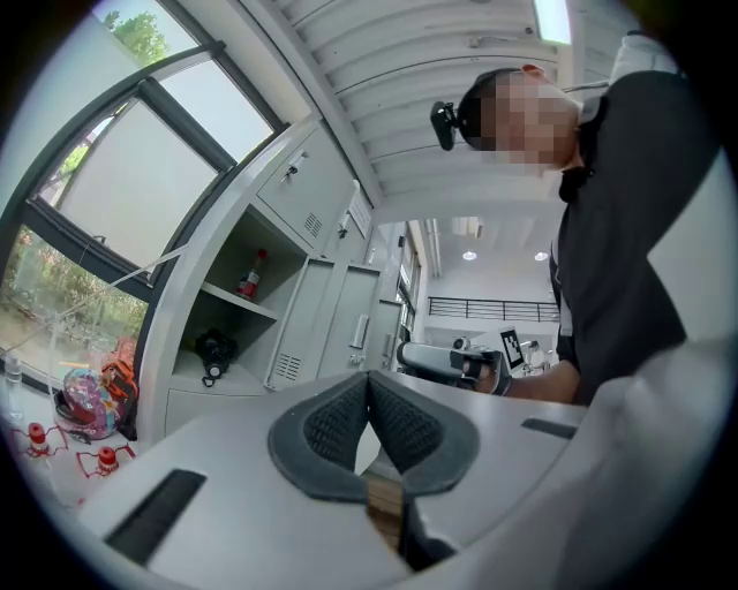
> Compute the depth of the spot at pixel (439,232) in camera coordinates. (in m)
4.909 meters
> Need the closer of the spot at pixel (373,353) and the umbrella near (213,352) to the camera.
the umbrella near (213,352)
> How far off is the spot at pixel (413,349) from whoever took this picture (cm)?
19.9 centimeters
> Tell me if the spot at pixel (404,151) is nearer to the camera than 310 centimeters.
yep
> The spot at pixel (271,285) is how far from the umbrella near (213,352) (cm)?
30.9 centimeters
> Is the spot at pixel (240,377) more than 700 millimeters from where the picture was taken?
nope
